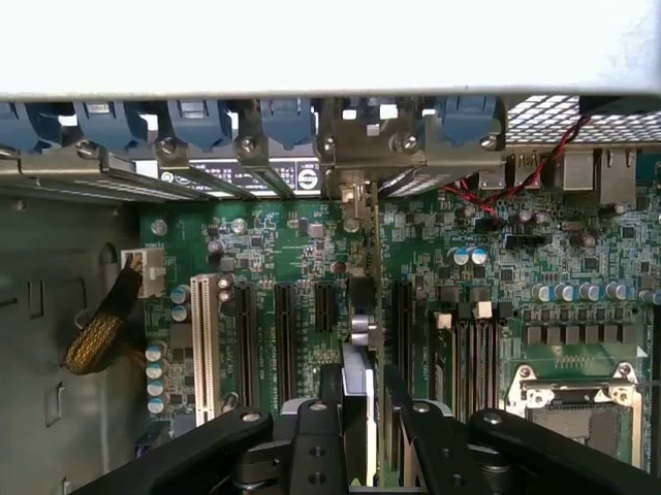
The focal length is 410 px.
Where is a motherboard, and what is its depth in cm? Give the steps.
Position in the image: (520, 314)
Edges: (145, 311), (654, 311)
Apparent size = 654 − 145 = 509 px
Actual size ≈ 27.4 cm
Distance from the camera = focal length × actual size / apparent size = 410 × 27.4 / 509 = 22.1 cm
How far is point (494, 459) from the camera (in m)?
0.094
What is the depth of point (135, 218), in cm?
21.6
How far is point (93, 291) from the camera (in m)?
0.182
